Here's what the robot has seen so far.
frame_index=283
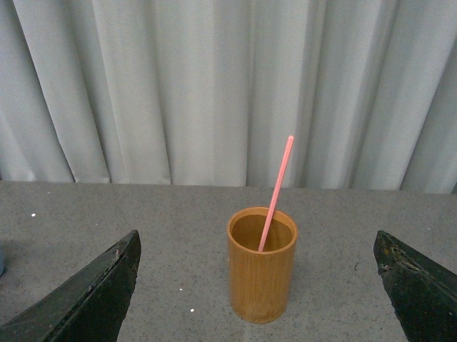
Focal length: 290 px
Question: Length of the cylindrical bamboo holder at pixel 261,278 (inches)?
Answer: ~5.9in

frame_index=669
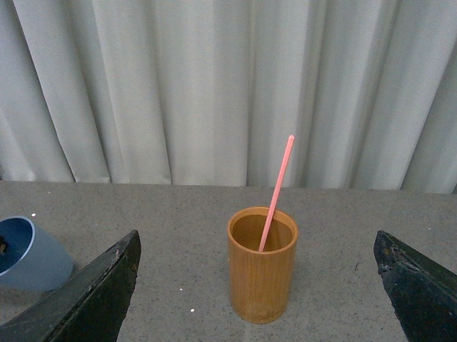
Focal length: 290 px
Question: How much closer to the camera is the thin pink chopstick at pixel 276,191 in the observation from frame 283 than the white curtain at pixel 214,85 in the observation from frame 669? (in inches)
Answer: 6.6in

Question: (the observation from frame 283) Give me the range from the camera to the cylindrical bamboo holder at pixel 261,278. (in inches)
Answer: ~12.7in

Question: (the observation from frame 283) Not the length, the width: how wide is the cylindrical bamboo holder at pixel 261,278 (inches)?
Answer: ~2.9in

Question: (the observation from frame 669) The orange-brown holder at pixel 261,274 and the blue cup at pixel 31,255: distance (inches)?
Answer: ~10.8in

